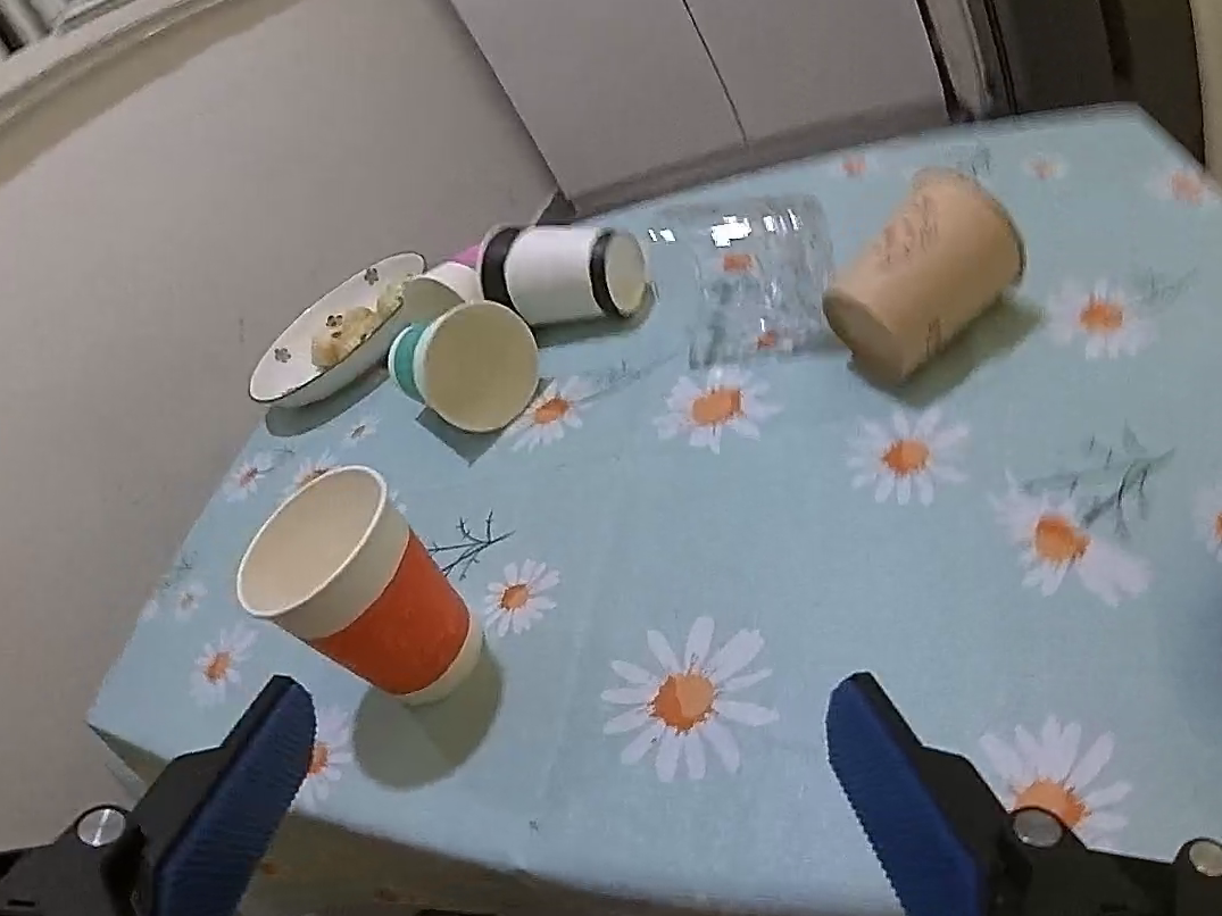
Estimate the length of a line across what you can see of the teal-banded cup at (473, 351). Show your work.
Real span ~ 7.4 cm
Opposite edges: (434, 411), (504, 307)
Span in pixels = sqrt((504 - 434)**2 + (411 - 307)**2) = 125 px
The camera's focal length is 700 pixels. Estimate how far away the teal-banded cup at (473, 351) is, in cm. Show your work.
Distance from the camera = focal length * real span / span in pixels = 700 * 7.4 / 125 = 41.4 cm
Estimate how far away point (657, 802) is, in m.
0.218
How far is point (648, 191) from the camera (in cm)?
162.1
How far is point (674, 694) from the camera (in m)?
0.244
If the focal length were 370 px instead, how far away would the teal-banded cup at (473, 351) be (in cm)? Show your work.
Distance from the camera = focal length * real span / span in pixels = 370 * 7.4 / 125 = 21.9 cm
